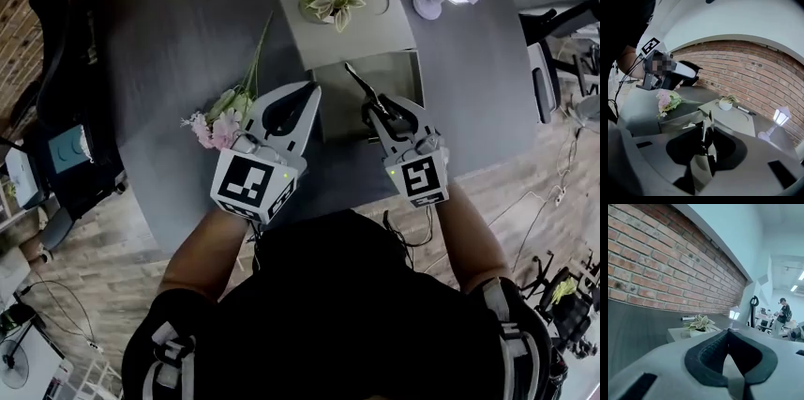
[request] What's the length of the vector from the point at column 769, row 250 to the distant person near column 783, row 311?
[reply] ~1.585 m
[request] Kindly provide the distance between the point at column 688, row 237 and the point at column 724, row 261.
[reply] ~0.478 m
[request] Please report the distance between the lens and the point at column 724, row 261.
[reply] ~0.783 m
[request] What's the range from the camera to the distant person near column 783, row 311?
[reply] ~1.369 m
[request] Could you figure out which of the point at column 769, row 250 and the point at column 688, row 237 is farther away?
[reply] The point at column 769, row 250
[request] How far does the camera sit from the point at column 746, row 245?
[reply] ~0.751 m
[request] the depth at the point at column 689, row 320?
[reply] ~0.543 m
